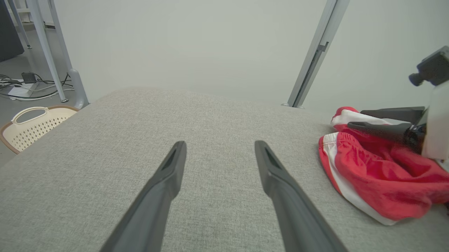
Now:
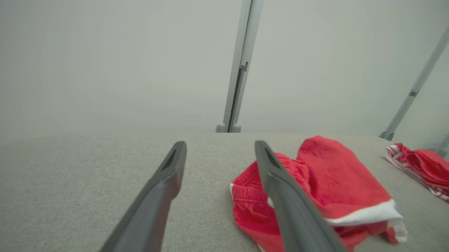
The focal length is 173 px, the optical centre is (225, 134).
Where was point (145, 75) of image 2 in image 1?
[227, 45]
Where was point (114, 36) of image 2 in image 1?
[207, 6]
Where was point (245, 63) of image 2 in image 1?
[325, 42]
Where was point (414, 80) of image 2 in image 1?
out of view
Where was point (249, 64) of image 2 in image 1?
[329, 44]
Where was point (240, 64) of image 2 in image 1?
[319, 43]
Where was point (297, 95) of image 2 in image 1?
[378, 82]
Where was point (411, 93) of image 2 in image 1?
out of view
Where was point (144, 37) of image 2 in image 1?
[233, 9]
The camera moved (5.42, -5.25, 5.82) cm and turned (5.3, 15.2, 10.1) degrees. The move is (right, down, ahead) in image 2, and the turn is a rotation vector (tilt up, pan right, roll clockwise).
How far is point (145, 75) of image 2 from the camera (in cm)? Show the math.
Match in image 1: (227, 45)
Lens distortion: small
Corrected for the turn = (227, 45) rotated by (-5.3, -15.2, -10.1) degrees = (167, 66)
Disparity in x = 167 − 145 = 22 px
Pixels from centre = 167 − 225 = -58 px
Depth = (focal length × move right − pixels from centre × move ahead) ÷ disparity = (173 × 5.42 − (-58) × 5.82) ÷ 22 = (937.66 − (-337.56)) ÷ 22 = 1275.22 ÷ 22 = 58.0 cm
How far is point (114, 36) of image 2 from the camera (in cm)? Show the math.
Match in image 1: (207, 6)
Lens distortion: too large to triangulate
Depth by eye ≈ 50.3 cm
